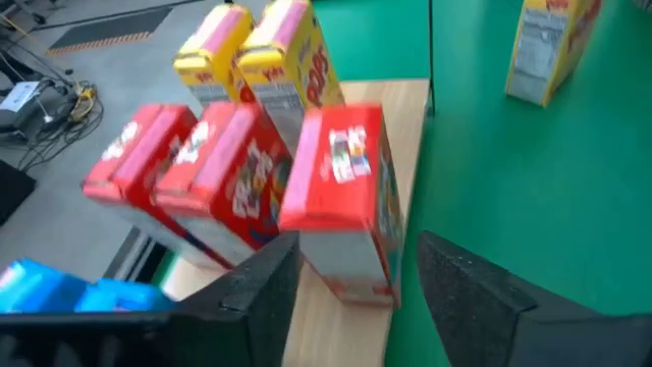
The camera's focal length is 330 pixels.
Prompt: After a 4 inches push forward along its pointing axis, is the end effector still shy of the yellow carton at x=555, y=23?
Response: yes

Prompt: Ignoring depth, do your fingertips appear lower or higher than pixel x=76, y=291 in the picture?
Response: higher

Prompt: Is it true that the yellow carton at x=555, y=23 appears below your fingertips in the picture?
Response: no

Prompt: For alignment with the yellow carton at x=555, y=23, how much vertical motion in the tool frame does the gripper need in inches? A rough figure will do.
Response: up 4 inches

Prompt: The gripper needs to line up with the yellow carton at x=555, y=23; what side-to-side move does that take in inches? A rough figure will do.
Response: right 7 inches

